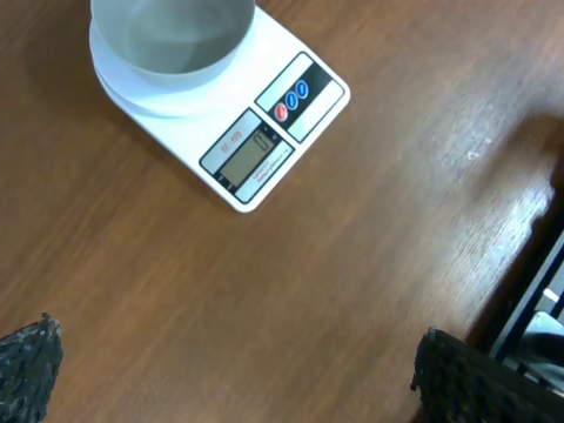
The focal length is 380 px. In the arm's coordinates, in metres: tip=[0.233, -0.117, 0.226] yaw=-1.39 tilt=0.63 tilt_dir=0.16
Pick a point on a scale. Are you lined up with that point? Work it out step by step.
Scale: pixel (221, 100)
Spot straight below the gripper: (239, 299)
Offset right in the picture ~ -0.017 m
Offset up in the picture ~ 0.167 m
Picture right, in the arm's axes = (cos(yaw), sin(yaw)) = (cos(-1.39), sin(-1.39)) = (0.180, -0.984)
Picture up, in the arm's axes = (-sin(yaw), cos(yaw)) = (0.984, 0.180)
Move = offset right * picture right + offset up * picture up = -0.017 * (0.180, -0.984) + 0.167 * (0.984, 0.180) = (0.161, 0.047) m
Goal = tip + move = (0.233, -0.117) + (0.161, 0.047) = (0.394, -0.070) m
Length of the move = sqrt(0.161**2 + 0.047**2) = 0.168 m
Lined up (within 0.02 m)? 0.168 >= 0.02, so no
